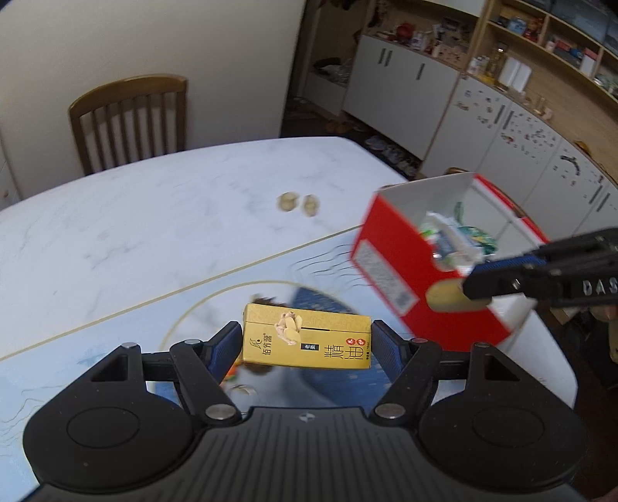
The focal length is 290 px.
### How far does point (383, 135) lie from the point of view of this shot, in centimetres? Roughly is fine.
240 cm or so.

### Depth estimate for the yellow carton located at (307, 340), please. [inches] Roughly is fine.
Around 6 in.

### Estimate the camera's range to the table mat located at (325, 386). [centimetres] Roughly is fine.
The camera is 27 cm from the table mat located at (325, 386).

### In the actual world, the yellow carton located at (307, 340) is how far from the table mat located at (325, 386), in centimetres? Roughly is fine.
Just about 15 cm.

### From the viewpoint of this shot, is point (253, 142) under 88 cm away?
Yes.

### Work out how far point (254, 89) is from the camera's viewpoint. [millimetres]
1134 mm from the camera.

